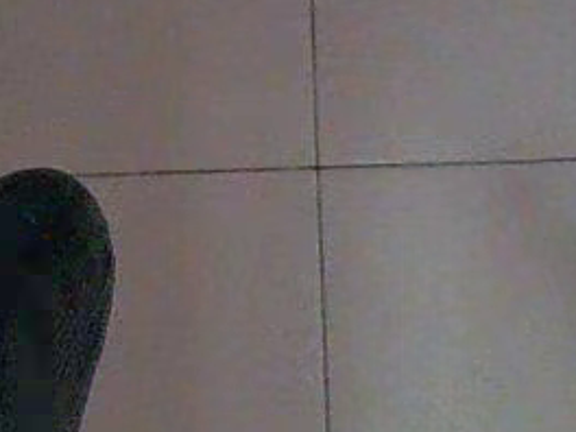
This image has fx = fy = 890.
Question: I need to know: is the spot at x=369, y=99 over 100 cm from the camera? Return a boolean.
Answer: False

Question: distance from camera to the spot at x=511, y=99?
Answer: 64.8 cm

Question: Report the depth value at the spot at x=476, y=110.
Answer: 65.6 cm

Question: How far is the spot at x=483, y=396 from where the picture was taken?
Answer: 67.0 cm

Question: Quick check: how far is the spot at x=476, y=110 from the spot at x=358, y=105?
Answer: 9.1 cm

Question: Give the depth of the spot at x=358, y=105 relative to the camera.
Answer: 68.4 cm

Question: Is the separation between the spot at x=313, y=1 and the camera under 40 cm? Return a boolean.
Answer: False

Question: Find the distance between the spot at x=483, y=396 and the spot at x=313, y=1.
Answer: 33.3 cm

